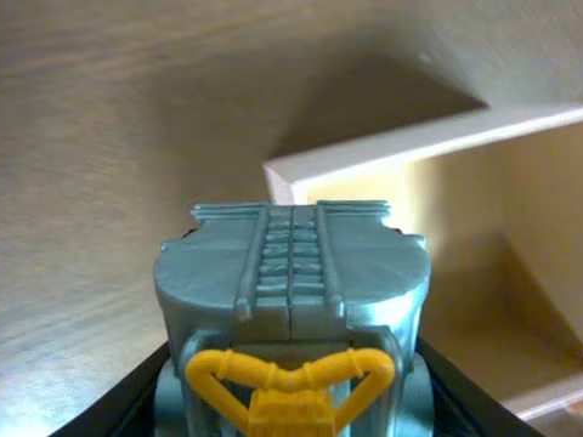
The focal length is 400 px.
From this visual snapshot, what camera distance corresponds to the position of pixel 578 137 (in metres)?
0.230

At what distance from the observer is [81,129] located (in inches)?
10.14

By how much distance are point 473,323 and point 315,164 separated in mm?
225

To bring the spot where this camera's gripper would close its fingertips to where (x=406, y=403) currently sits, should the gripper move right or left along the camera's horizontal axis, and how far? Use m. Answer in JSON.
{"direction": "right", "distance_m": 0.021}

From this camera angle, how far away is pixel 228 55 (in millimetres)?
264

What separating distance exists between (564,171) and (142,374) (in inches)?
10.72

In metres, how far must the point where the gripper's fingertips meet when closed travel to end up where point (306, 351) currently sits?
0.031

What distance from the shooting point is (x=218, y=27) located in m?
0.258

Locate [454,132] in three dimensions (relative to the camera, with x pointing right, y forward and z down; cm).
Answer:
(9.7, 23.2, -5.1)

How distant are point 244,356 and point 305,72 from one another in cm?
24.6

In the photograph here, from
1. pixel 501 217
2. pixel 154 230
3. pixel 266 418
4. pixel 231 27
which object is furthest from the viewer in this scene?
pixel 501 217

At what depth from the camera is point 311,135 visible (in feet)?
0.939

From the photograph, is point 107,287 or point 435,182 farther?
point 435,182

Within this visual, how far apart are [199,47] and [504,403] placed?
31.9cm

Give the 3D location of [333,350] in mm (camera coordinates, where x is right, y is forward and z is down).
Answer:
(7, 66, 22)

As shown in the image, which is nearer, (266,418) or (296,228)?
(266,418)

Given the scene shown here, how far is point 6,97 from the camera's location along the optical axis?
0.807 ft

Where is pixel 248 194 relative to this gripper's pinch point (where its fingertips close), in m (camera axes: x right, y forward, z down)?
(-0.032, 0.192, -0.051)

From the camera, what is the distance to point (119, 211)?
0.274 meters

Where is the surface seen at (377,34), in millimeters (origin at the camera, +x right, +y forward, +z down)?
(61, 278, -131)

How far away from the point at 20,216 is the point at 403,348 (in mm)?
279

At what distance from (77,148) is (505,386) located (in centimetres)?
34.2

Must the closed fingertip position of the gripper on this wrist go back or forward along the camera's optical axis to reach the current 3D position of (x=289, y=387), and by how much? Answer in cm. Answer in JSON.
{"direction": "back", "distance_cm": 3.3}

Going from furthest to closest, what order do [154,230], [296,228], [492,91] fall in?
[492,91] → [154,230] → [296,228]

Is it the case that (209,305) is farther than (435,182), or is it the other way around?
(435,182)

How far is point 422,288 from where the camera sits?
6.9 cm

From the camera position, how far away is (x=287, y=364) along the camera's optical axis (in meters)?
0.066
